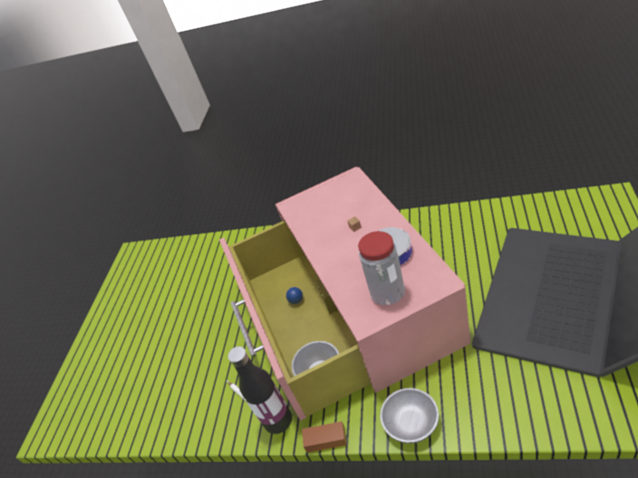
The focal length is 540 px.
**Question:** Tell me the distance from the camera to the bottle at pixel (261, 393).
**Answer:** 93.5 cm.

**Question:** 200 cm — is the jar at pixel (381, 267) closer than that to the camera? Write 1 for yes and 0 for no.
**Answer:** 1

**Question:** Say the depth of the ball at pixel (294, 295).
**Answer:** 120.9 cm.

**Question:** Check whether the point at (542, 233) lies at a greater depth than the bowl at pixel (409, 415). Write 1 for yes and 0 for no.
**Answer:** 1

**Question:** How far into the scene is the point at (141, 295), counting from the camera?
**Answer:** 141.0 cm.

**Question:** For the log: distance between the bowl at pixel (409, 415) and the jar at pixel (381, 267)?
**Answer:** 30.2 cm.

